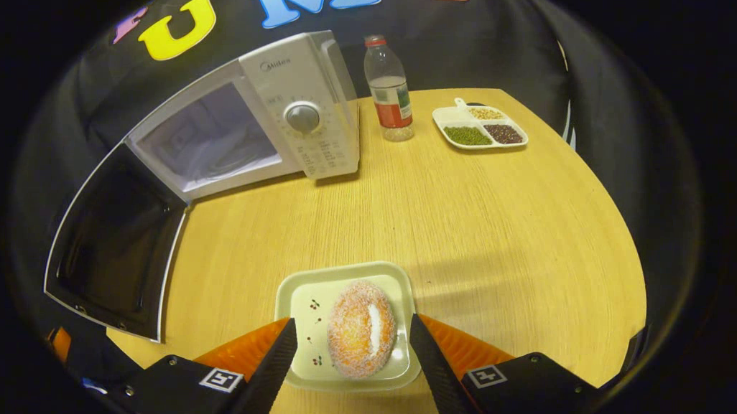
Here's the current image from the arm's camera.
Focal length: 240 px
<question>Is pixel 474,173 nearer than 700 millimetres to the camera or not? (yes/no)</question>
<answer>Yes.</answer>
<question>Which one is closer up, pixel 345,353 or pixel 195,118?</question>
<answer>Pixel 345,353.</answer>
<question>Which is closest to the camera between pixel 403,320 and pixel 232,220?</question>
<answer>Pixel 403,320.</answer>
